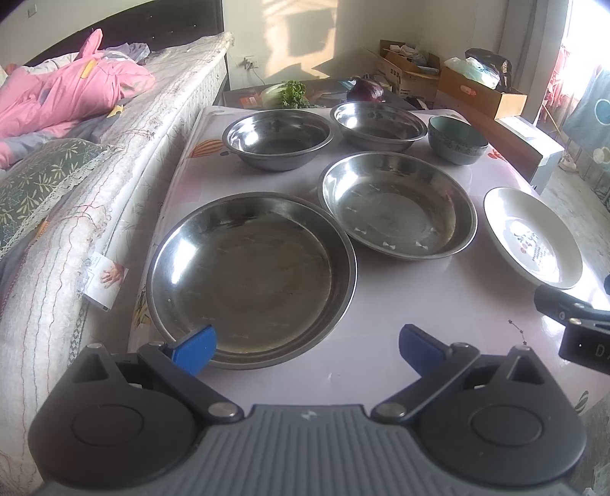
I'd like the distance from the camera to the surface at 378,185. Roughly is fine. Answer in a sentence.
The camera sees the surface at 378,185 at a depth of 38 cm.
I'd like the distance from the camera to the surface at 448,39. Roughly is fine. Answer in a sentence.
The camera sees the surface at 448,39 at a depth of 117 cm.
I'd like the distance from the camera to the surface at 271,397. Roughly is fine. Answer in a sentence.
The camera sees the surface at 271,397 at a depth of 21 cm.
